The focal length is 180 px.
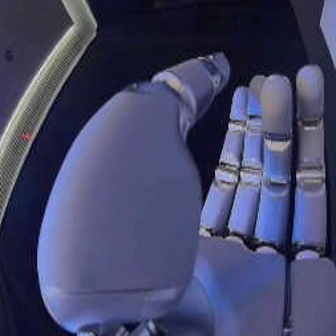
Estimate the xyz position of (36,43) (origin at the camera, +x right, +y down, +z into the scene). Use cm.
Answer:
(-103.5, -69.9, 101.9)

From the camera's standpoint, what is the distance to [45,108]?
1.204 meters

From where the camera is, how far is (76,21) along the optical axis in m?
1.174

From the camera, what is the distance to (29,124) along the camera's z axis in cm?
114.4

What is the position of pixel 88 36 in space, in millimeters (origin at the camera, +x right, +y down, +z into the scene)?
(-719, -874, 1286)

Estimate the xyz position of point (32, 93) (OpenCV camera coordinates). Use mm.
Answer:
(-1050, -401, 1102)

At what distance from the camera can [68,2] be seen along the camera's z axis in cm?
107.1

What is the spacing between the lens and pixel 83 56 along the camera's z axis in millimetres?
1309

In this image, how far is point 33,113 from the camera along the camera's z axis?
1.147 m

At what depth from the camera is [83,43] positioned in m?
1.273

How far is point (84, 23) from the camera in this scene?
1.225m

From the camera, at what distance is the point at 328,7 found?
19.5cm
